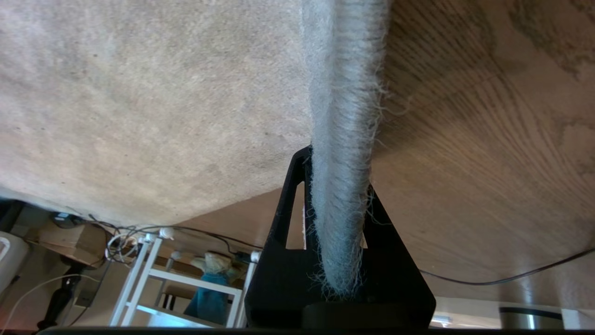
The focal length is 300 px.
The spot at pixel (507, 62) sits 0.23 m from the camera.
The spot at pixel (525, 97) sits 0.25 m from the camera.
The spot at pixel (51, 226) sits 1.24 m from the camera.
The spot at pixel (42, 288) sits 1.57 m from the camera.
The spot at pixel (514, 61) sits 0.23 m from the camera.
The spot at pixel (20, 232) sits 1.21 m from the camera.
